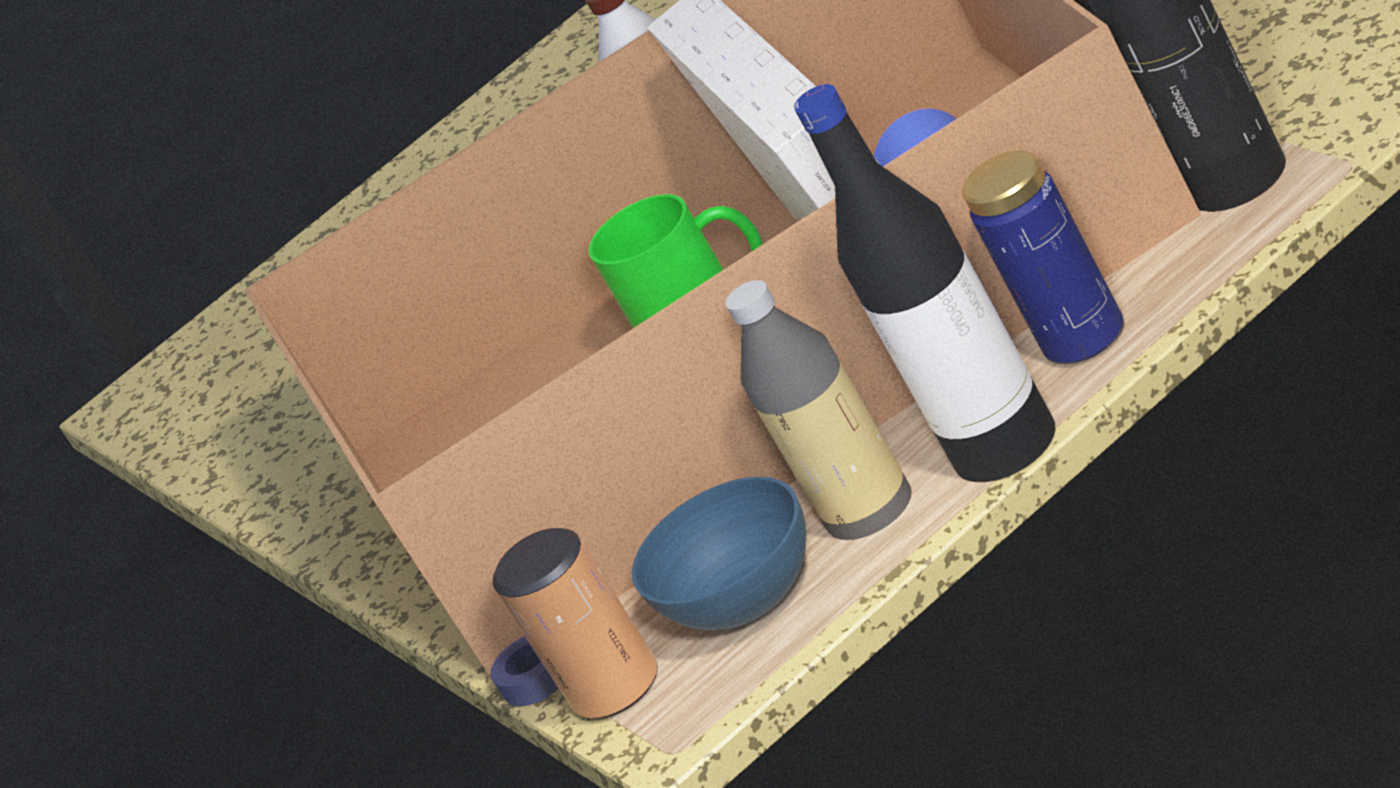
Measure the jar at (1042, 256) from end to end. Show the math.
Physical size ≈ 15.6 cm
Edges: (990, 158), (1095, 355)
Size in pixels = √((1095 - 990)² + (355 - 158)²) = 223 px
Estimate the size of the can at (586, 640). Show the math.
Physical size ≈ 13.4 cm
Edges: (521, 539), (629, 706)
Size in pixels = √((629 - 521)² + (706 - 539)²) = 199 px
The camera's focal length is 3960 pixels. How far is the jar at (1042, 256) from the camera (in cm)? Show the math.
Depth = focal length · physical size / size in pixels = 3960 · 15.6 / 223 = 277.0 cm
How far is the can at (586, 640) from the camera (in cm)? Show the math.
Depth = focal length · physical size / size in pixels = 3960 · 13.4 / 199 = 266.7 cm
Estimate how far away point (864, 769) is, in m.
3.832
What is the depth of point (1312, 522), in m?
3.808
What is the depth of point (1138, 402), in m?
2.700
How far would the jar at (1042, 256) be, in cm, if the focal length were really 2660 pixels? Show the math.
Depth = focal length · physical size / size in pixels = 2660 · 15.6 / 223 = 186.1 cm
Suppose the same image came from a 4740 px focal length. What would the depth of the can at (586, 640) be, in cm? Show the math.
Depth = focal length · physical size / size in pixels = 4740 · 13.4 / 199 = 319.2 cm
